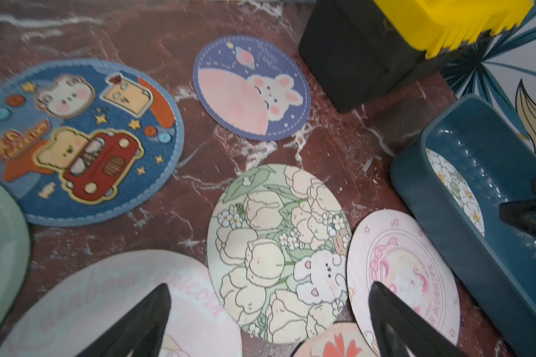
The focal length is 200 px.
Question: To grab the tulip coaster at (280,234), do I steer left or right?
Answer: right

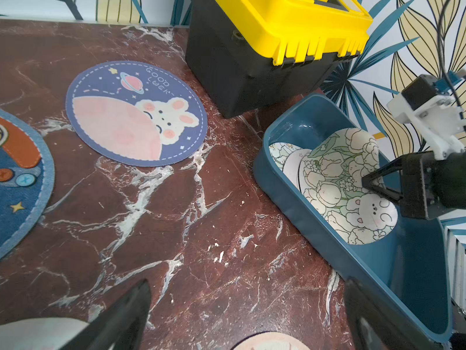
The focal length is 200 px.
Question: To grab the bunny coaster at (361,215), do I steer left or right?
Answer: right

